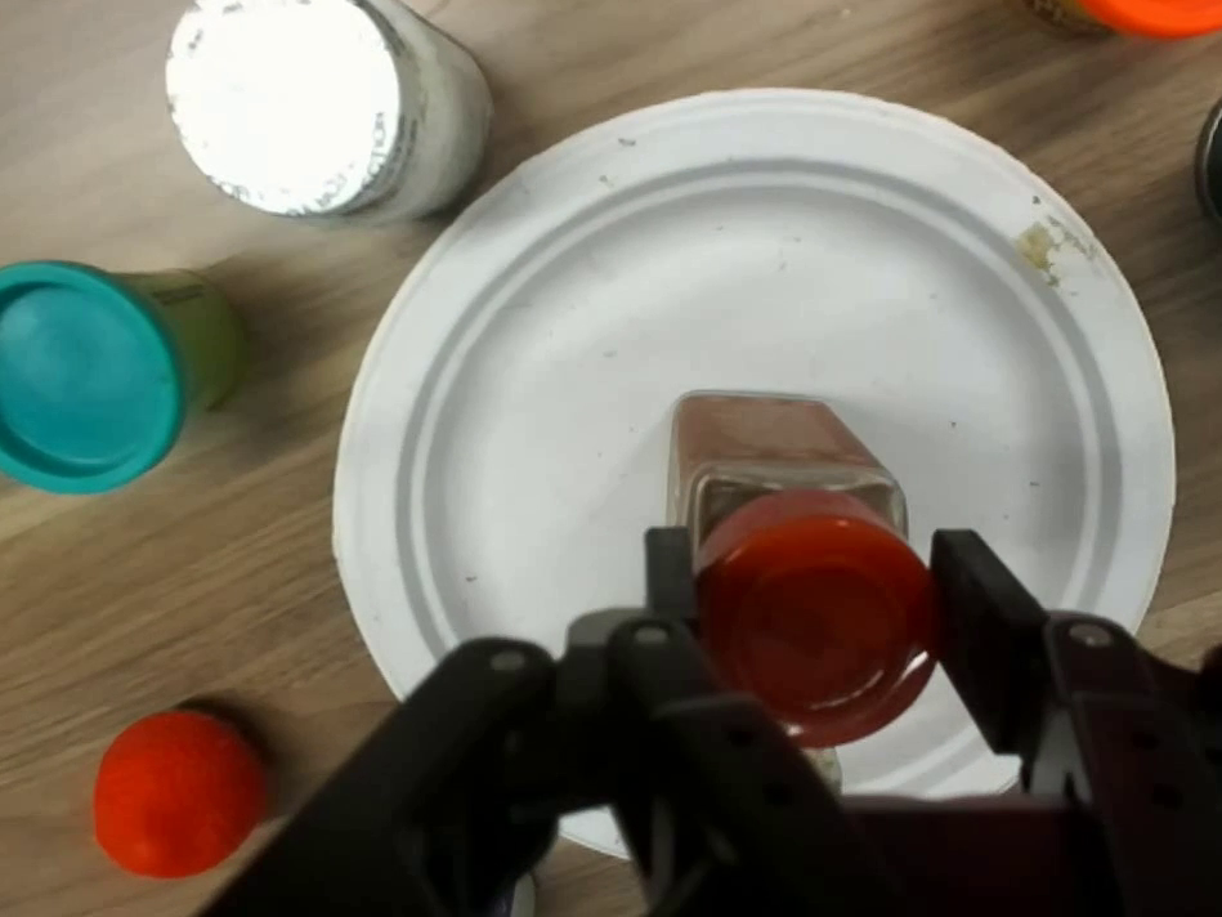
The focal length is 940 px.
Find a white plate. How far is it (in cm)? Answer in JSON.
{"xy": [768, 238], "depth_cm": 24.0}
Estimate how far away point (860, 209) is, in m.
0.23
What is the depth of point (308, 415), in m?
0.26
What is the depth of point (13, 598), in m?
0.28
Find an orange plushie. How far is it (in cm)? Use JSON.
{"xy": [183, 773], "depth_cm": 25.3}
